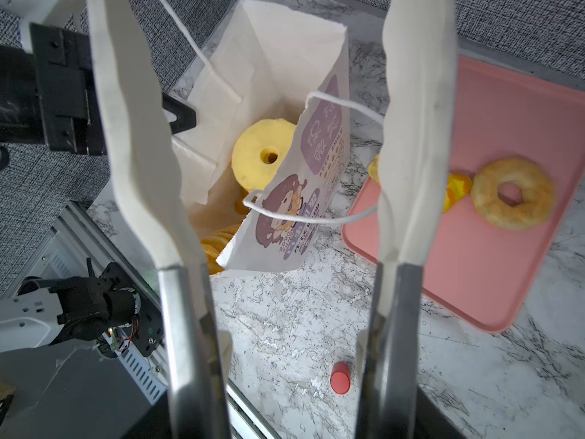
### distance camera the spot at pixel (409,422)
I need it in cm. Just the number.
6.0

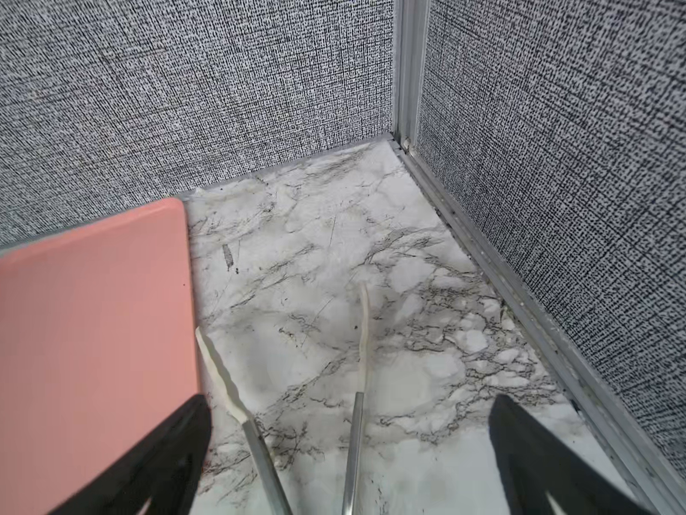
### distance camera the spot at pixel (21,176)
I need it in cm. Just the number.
42.5

